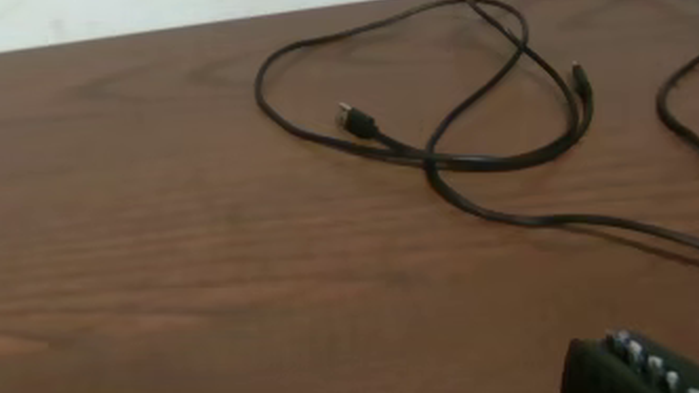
Q1. Measure the point at (x=664, y=312) to the point at (x=262, y=232), straight line. In millimeters, please. Answer in a sentence.
A1. The distance is about 193 millimeters.

Q2. What is the distance between the camera and the point at (x=57, y=391), in millimeters? Tell me briefly.
A2. Looks like 288 millimeters.

Q3. Tell me: the point at (x=449, y=309) or the point at (x=257, y=24), which is nearer the camera? Tell me briefly.
A3. The point at (x=449, y=309), it seems.

Q4. Is the point at (x=392, y=24) more in the foreground than the point at (x=664, y=312)? (yes/no)
A4. No.

Q5. Tell me the distance from the camera to the point at (x=262, y=232). In millimeters, please. Answer in a sentence.
A5. It's 371 millimeters away.

